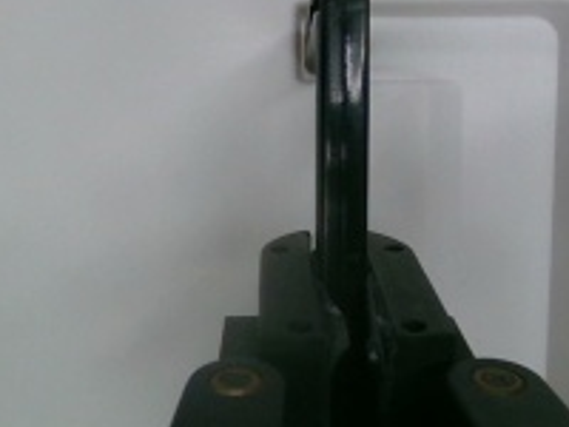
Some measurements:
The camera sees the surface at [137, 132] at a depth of 16 cm.
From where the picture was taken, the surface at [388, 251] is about 11 cm away.
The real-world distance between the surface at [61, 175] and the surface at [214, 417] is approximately 11 cm.
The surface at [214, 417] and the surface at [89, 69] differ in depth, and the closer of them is the surface at [214, 417].
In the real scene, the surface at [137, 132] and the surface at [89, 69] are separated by 2 cm, point to point.
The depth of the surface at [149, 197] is 16 cm.
